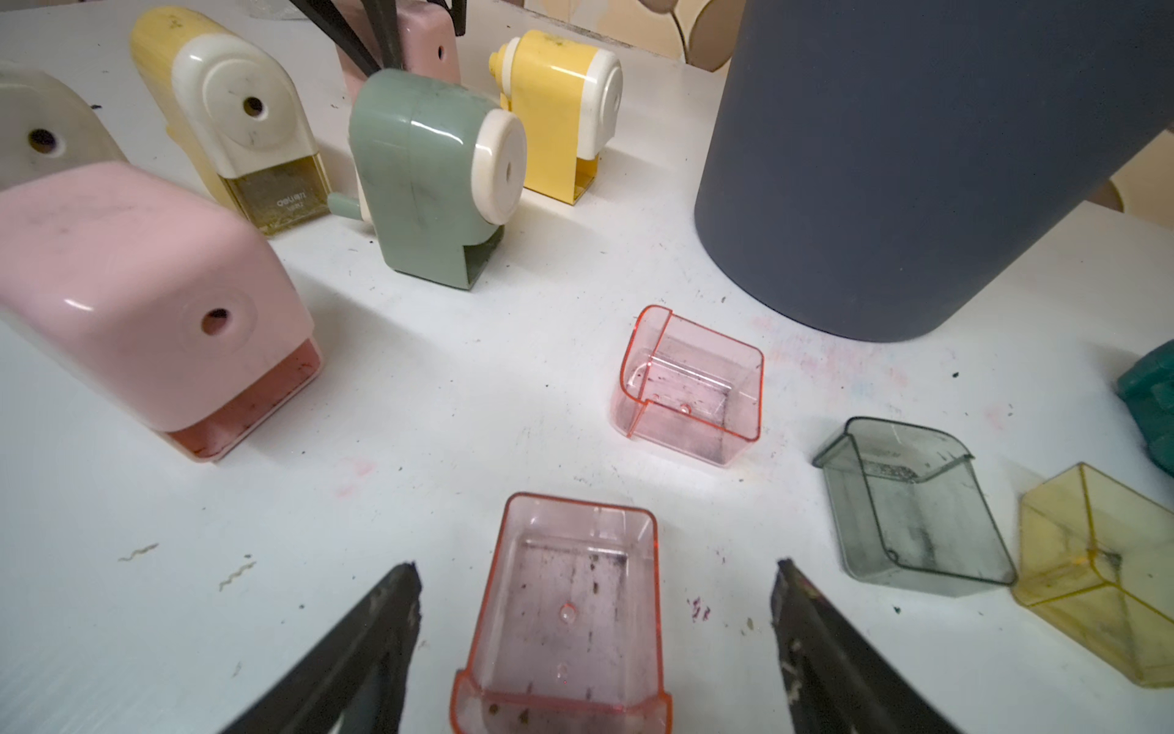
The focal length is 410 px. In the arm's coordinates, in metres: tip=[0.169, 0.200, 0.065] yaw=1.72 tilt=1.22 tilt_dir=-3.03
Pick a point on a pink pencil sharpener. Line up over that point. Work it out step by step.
Pink pencil sharpener: pixel (148, 284)
Going straight down, the gripper lands at: (578, 650)
Error right in the picture ~ -0.130 m
Error up in the picture ~ 0.063 m
Picture right, in the arm's axes = (cos(yaw), sin(yaw)) = (cos(1.72), sin(1.72)) = (-0.149, 0.989)
Picture up, in the arm's axes = (-sin(yaw), cos(yaw)) = (-0.989, -0.149)
Move = error right * picture right + error up * picture up = -0.130 * (-0.149, 0.989) + 0.063 * (-0.989, -0.149) = (-0.043, -0.138) m
Goal = tip + move = (0.169, 0.200) + (-0.043, -0.138) = (0.126, 0.062) m
Length of the move = sqrt((-0.043)**2 + (-0.138)**2) = 0.145 m
Lined up before the move (within 0.02 m)? 0.145 >= 0.02, so no
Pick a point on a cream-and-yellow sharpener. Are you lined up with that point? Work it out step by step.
Cream-and-yellow sharpener: pixel (222, 90)
Going straight down, the gripper lands at: (578, 650)
Error right in the picture ~ -0.179 m
Error up in the picture ~ 0.182 m
Picture right, in the arm's axes = (cos(yaw), sin(yaw)) = (cos(1.72), sin(1.72)) = (-0.149, 0.989)
Picture up, in the arm's axes = (-sin(yaw), cos(yaw)) = (-0.989, -0.149)
Move = error right * picture right + error up * picture up = -0.179 * (-0.149, 0.989) + 0.182 * (-0.989, -0.149) = (-0.153, -0.204) m
Goal = tip + move = (0.169, 0.200) + (-0.153, -0.204) = (0.016, -0.004) m
Length of the move = sqrt((-0.153)**2 + (-0.204)**2) = 0.255 m
Lined up (within 0.02 m)? 0.255 >= 0.02, so no
